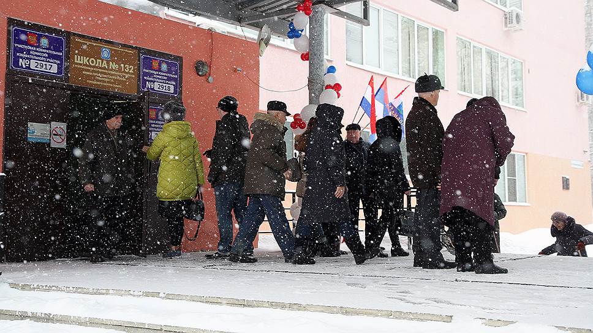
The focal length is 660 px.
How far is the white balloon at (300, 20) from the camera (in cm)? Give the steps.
Endpoints: (300, 11), (300, 29)
True size ≈ 22.9 cm
Size in the image = 29 − 11 = 18 px
Distance from the camera = focal length × true size ÷ size in the image = 660 × 22.9 ÷ 18 = 839.7 cm
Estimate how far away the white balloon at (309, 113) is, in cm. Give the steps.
Endpoints: (316, 104), (302, 119)
True size ≈ 24.9 cm
Size in the image = √((316 − 302)² + (119 − 104)²) = 21 px
Distance from the camera = focal length × true size ÷ size in the image = 660 × 24.9 ÷ 21 = 782.6 cm
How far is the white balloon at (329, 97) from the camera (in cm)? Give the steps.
Endpoints: (319, 97), (337, 97)
True size ≈ 22.2 cm
Size in the image = 337 − 319 = 18 px
Distance from the camera = focal length × true size ÷ size in the image = 660 × 22.2 ÷ 18 = 814.0 cm
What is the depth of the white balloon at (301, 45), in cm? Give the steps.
Endpoints: (302, 34), (302, 53)
True size ≈ 24.7 cm
Size in the image = 53 − 34 = 19 px
Distance from the camera = focal length × true size ÷ size in the image = 660 × 24.7 ÷ 19 = 858.0 cm
